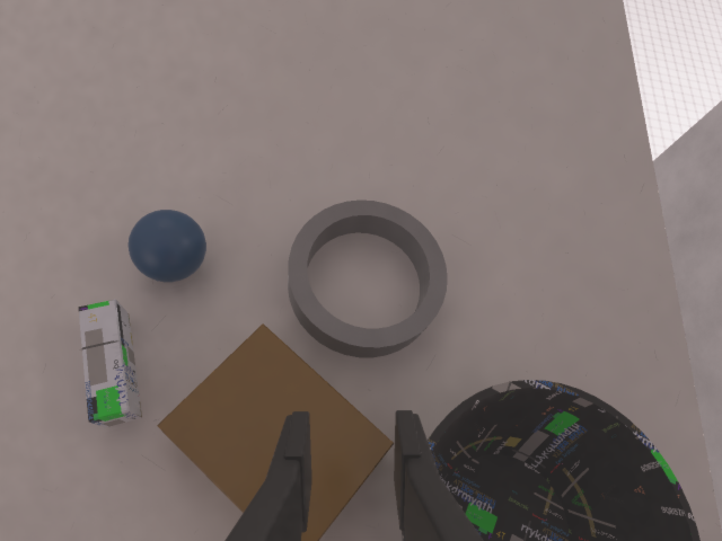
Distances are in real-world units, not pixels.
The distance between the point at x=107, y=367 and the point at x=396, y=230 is 0.185 metres.
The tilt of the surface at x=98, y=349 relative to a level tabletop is 0 deg.
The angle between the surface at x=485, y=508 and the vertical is 90 deg.
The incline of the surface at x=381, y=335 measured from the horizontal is 0 deg.
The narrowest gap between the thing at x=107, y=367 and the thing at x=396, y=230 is 0.093 metres.
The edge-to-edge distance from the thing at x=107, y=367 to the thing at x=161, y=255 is 0.021 metres.
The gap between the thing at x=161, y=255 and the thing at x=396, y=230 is 0.049 metres.
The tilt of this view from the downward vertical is 26 deg.
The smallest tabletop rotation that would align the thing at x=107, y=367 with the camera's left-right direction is 73 deg.
